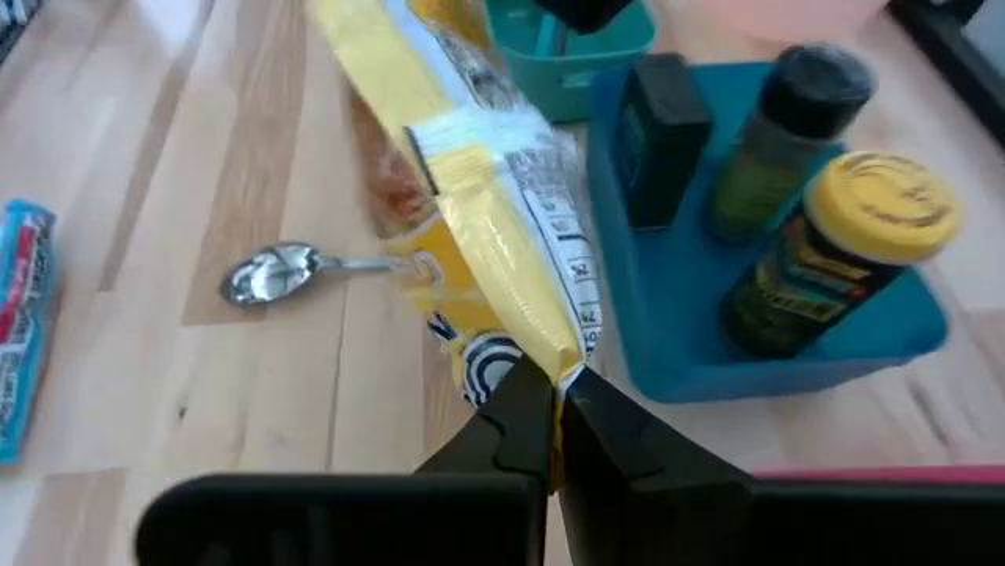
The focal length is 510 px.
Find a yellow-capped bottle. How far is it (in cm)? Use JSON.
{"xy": [840, 236], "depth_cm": 18.7}
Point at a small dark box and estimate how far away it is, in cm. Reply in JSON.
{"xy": [663, 132], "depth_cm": 24.9}
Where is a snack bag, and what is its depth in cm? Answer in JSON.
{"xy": [473, 236], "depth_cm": 9.9}
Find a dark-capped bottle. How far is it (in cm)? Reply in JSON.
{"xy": [785, 132], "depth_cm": 23.9}
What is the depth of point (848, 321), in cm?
24.9
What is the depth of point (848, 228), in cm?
18.4
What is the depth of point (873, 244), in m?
0.181
